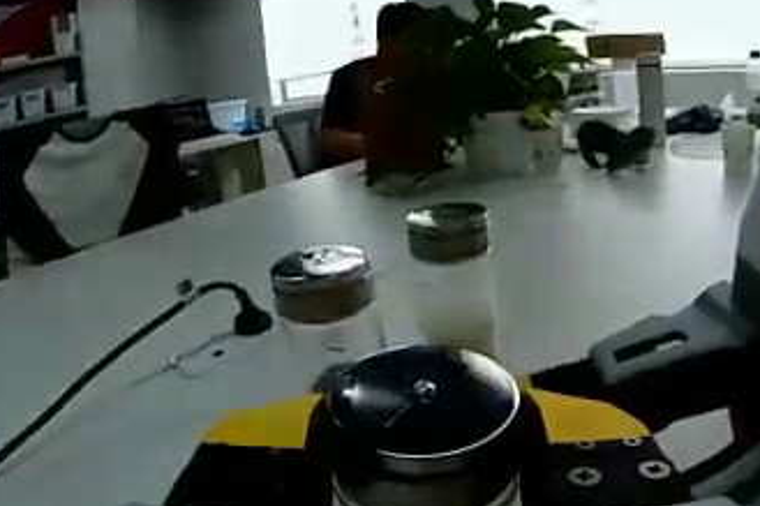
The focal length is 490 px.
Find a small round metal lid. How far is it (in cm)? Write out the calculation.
Pixel: (446, 232)
Edges: (407, 232), (488, 232)
Size in pixels = 488 − 407 = 81 px
Real size ≈ 5.1 cm
Distance = focal length × real size ÷ size in pixels = 490 × 5.1 ÷ 81 = 30.9 cm
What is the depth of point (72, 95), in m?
3.668
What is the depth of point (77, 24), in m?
3.701
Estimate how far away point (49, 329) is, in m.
0.441
